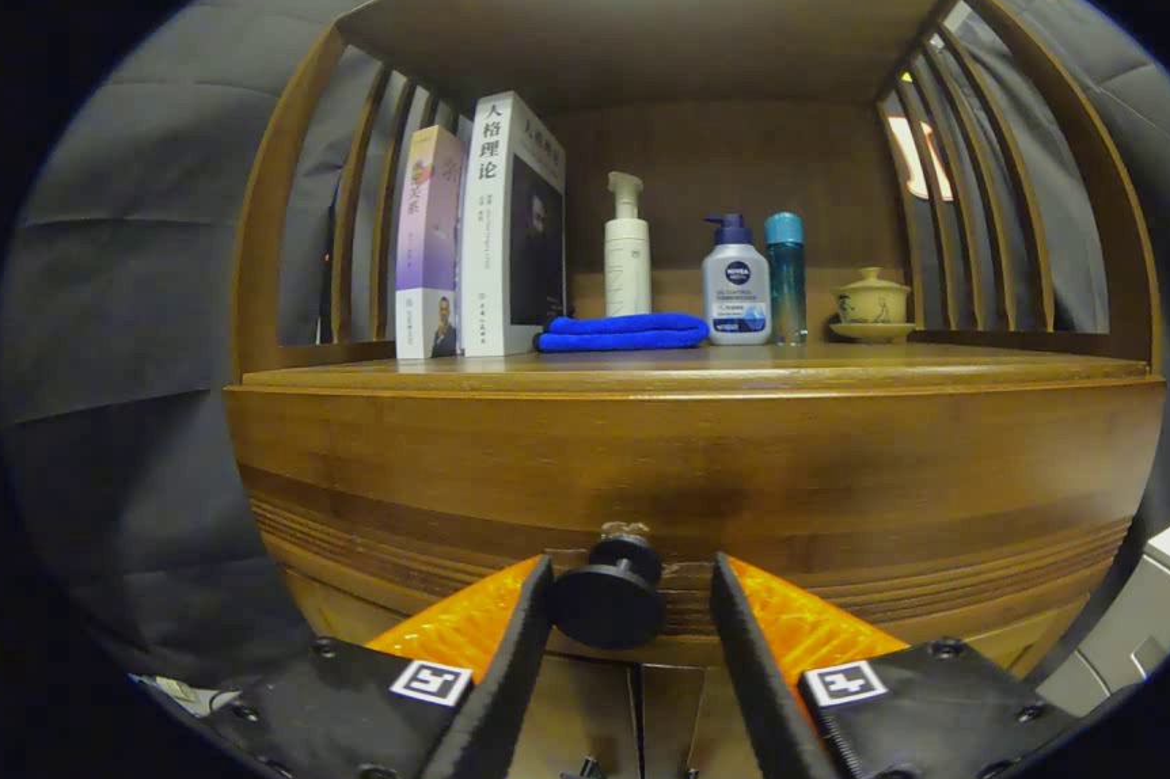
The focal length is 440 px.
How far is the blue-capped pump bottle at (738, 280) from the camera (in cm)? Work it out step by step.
Physical size ≈ 6.0 cm
Opposite edges: (703, 280), (770, 280)
Size in the image = 770 - 703 = 67 px
Depth = focal length · physical size / size in the image = 440 · 6.0 / 67 = 39.4 cm
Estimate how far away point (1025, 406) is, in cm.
13.6
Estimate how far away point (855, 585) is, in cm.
15.2
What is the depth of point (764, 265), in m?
0.38
